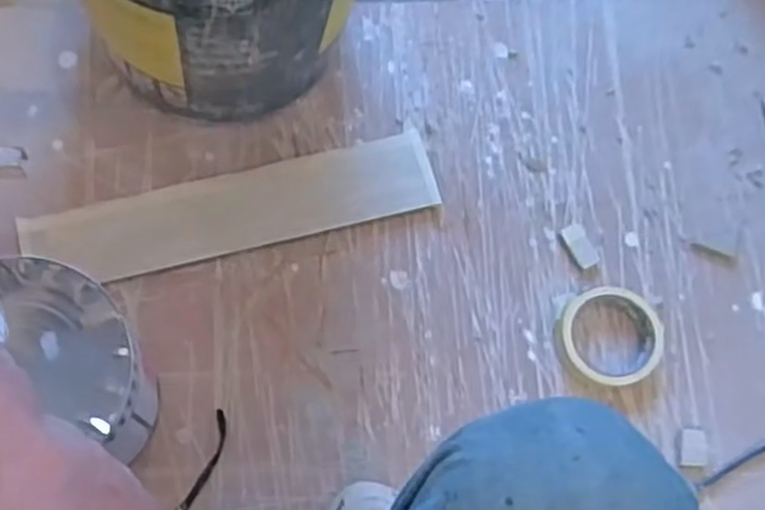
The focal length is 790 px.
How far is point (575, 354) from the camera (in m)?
0.76
